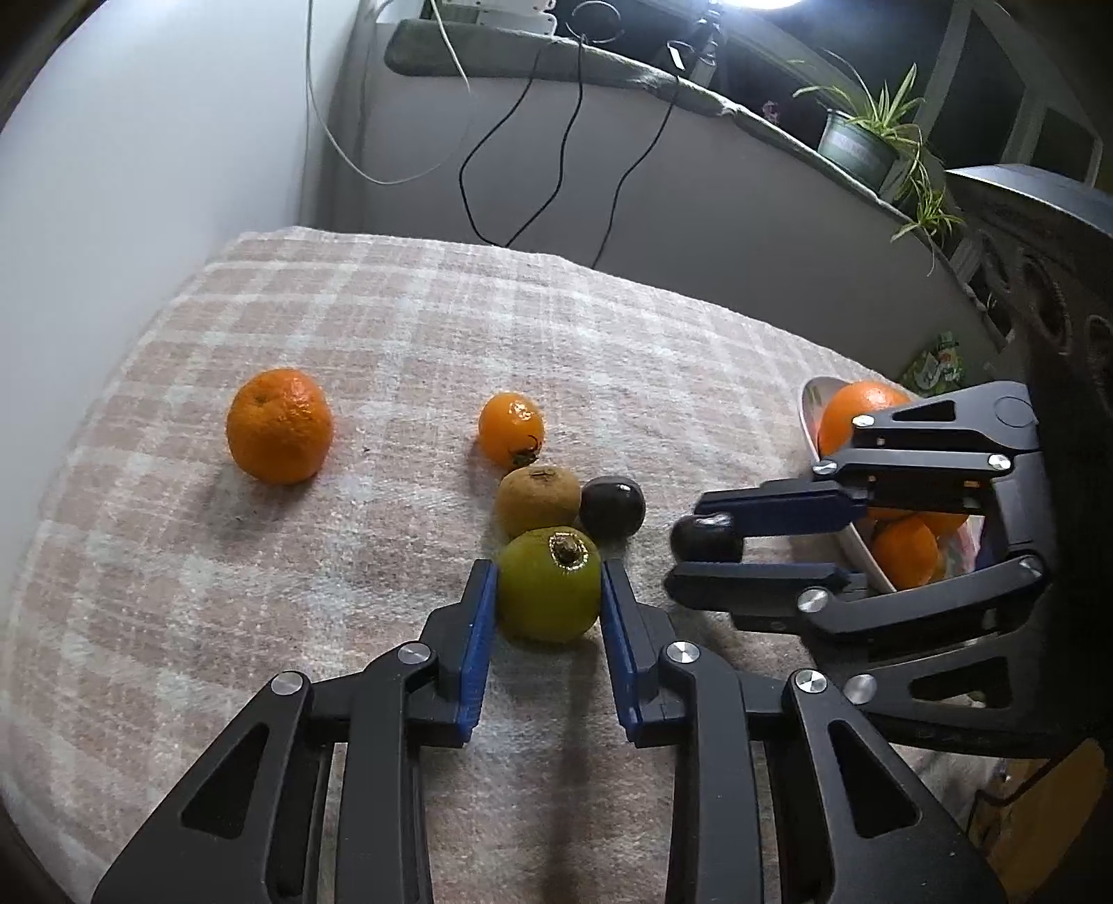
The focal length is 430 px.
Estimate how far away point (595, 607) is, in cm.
11.2
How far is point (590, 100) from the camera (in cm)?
36.7
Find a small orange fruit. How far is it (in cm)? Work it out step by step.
Location: (509, 428)
Opposite edges: (477, 430), (545, 434)
Span in pixels = √((545 - 477)² + (434 - 430)²) = 68 px
True span ≈ 2.5 cm
Depth = focal length · true span / span in pixels = 430 · 2.5 / 68 = 15.8 cm
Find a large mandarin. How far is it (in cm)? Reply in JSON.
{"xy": [279, 426], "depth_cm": 11.4}
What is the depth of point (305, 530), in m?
0.121
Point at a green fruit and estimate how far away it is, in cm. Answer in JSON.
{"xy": [549, 586], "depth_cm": 10.8}
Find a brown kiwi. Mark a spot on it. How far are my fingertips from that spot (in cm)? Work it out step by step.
Where the fingertips would meet: pixel (547, 574), depth ≈ 13.1 cm
Brown kiwi: pixel (537, 500), depth ≈ 13.4 cm
Forward = object depth - fingertip depth = 13.4 - 13.1 = 0.3 cm
Right of the fingertips ≈ -0.3 cm
Down from the fingertips ≈ -2.3 cm
Total distance = √(forward² + right² + down²) = √(0.3² + (-0.3)² + (-2.3)²) = 2.3 cm
